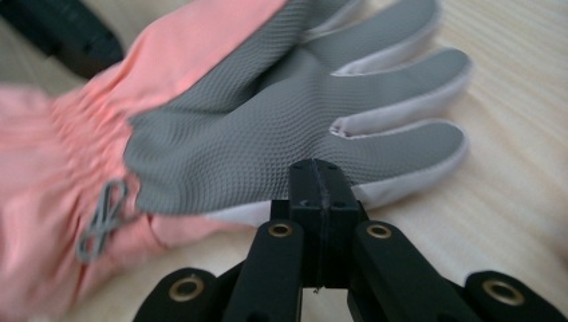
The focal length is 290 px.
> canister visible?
no
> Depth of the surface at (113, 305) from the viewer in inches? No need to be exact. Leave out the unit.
5
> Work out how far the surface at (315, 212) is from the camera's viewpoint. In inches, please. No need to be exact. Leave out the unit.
3
